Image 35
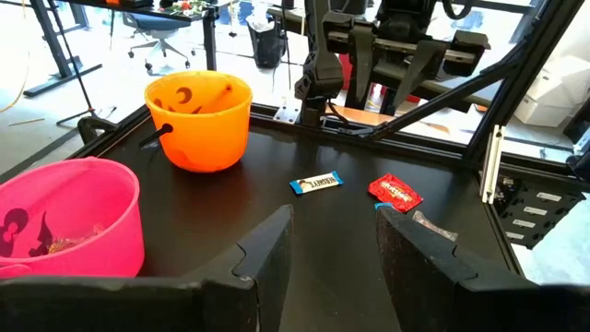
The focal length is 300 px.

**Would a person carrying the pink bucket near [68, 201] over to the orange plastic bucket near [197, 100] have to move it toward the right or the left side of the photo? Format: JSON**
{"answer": "right"}

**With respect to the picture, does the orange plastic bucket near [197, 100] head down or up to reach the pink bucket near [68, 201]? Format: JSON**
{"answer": "down"}

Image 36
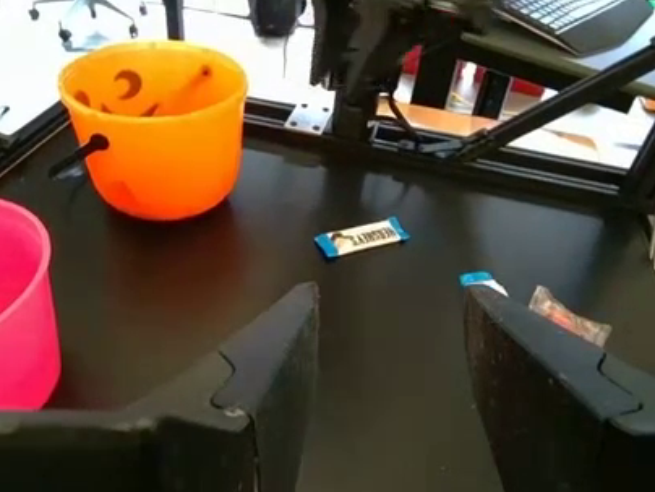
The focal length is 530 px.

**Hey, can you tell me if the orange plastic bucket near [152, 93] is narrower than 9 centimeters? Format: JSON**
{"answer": false}

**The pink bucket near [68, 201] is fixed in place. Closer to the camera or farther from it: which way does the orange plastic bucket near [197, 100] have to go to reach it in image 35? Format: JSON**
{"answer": "closer"}

